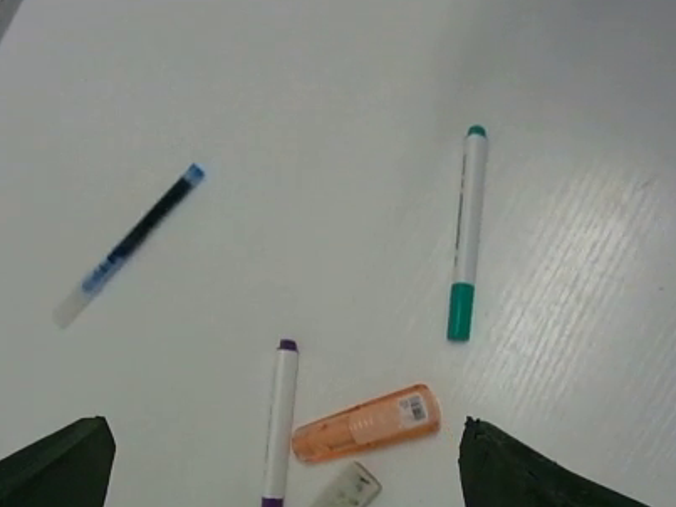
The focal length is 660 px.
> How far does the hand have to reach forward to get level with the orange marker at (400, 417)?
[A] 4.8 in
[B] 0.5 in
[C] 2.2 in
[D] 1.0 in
A
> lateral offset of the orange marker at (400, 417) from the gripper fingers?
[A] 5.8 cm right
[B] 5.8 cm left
A
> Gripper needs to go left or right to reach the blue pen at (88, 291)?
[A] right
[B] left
B
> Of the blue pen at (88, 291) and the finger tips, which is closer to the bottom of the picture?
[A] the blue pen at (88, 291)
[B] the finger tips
B
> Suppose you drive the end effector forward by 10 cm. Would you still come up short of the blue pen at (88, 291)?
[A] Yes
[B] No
A
